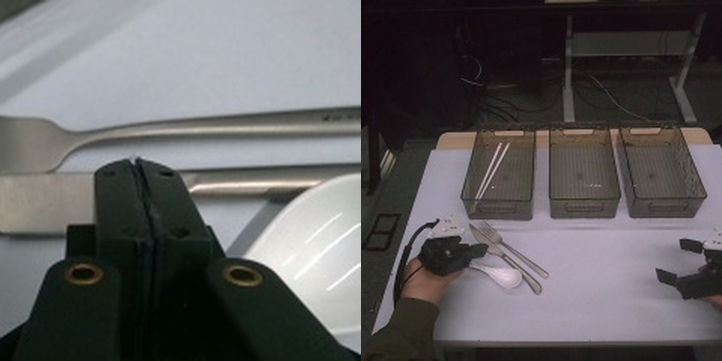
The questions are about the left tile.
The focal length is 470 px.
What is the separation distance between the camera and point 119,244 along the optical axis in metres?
0.075

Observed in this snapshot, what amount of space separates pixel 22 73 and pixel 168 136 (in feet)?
0.197

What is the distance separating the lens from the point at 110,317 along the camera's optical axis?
61 millimetres

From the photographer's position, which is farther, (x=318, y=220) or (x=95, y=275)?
(x=318, y=220)

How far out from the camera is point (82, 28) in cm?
18.7

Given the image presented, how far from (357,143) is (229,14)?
7.7cm

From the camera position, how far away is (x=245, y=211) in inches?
6.37

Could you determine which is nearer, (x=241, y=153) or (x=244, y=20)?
(x=241, y=153)

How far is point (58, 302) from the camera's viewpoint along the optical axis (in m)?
0.063

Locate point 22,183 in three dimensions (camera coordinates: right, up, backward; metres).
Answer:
(-0.050, -0.001, -0.143)

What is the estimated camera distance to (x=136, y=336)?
7.9cm

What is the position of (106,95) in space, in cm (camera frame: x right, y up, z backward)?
(-2.8, 3.2, -17.3)

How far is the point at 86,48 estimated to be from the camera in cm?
18.2

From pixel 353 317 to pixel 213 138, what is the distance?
0.237 ft

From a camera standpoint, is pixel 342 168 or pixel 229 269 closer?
pixel 229 269

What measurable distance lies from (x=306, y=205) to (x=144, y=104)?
0.066 metres

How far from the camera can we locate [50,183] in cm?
14.6

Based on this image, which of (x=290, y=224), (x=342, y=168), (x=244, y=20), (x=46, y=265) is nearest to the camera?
(x=46, y=265)

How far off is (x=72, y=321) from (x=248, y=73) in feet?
0.508

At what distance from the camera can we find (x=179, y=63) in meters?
0.190

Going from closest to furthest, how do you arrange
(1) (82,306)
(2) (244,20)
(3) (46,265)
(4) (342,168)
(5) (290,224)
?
1. (1) (82,306)
2. (3) (46,265)
3. (5) (290,224)
4. (4) (342,168)
5. (2) (244,20)

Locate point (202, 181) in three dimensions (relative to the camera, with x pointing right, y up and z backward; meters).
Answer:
(0.007, 0.000, -0.159)

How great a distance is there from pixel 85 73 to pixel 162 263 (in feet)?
0.388
